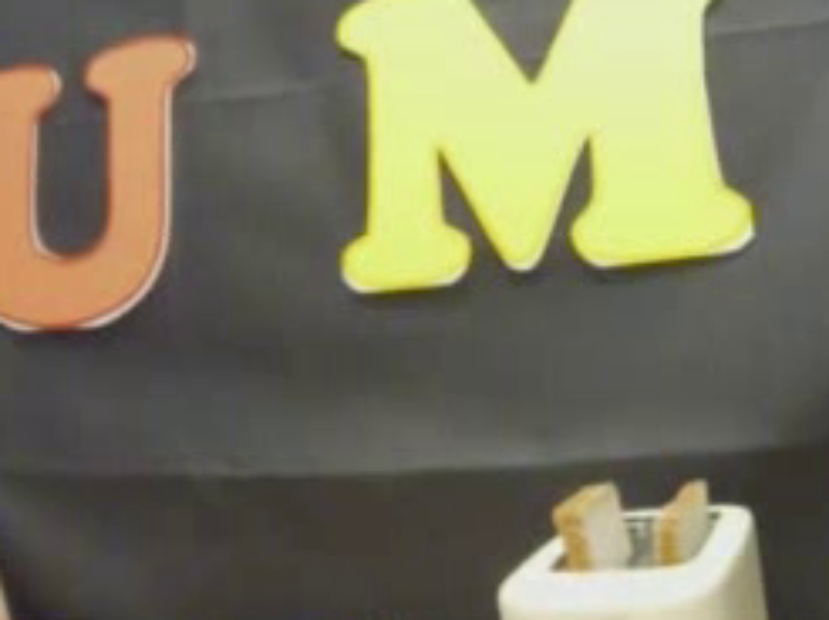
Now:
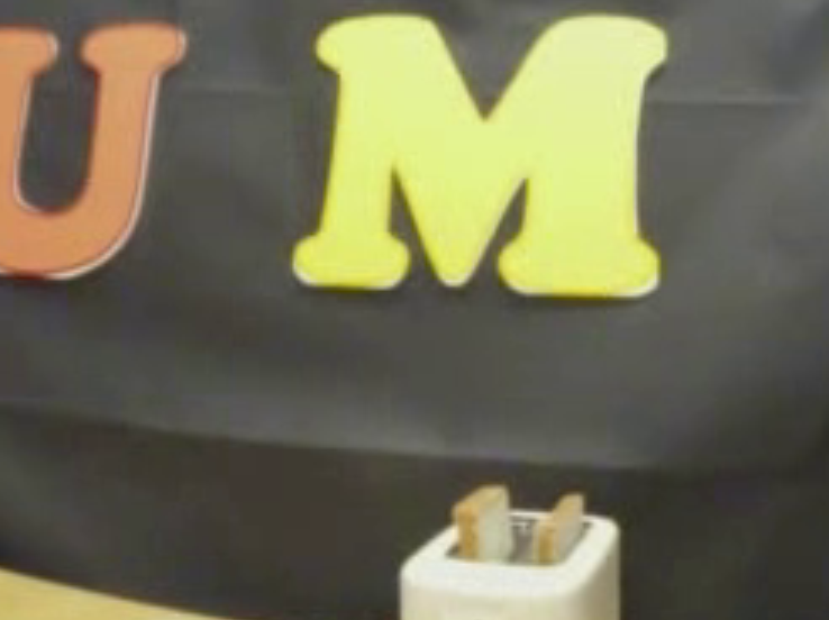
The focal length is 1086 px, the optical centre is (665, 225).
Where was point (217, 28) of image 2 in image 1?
[227, 32]
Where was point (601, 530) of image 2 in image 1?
[731, 519]
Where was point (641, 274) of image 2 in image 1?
[734, 225]
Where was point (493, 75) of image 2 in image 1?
[535, 34]
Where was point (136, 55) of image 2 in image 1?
[145, 73]
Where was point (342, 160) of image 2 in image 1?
[381, 150]
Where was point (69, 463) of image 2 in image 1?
[131, 528]
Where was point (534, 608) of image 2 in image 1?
[662, 619]
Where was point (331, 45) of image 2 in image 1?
[353, 29]
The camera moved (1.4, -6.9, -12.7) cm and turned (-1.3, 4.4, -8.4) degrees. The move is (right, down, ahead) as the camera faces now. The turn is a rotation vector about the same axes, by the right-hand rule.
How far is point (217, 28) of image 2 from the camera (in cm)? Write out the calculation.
In image 1: (227, 32)
Lens distortion: too large to triangulate
Estimated depth: about 108.6 cm
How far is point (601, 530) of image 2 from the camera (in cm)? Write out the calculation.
In image 1: (731, 519)
Lens distortion: too large to triangulate
Estimated depth: about 80.5 cm
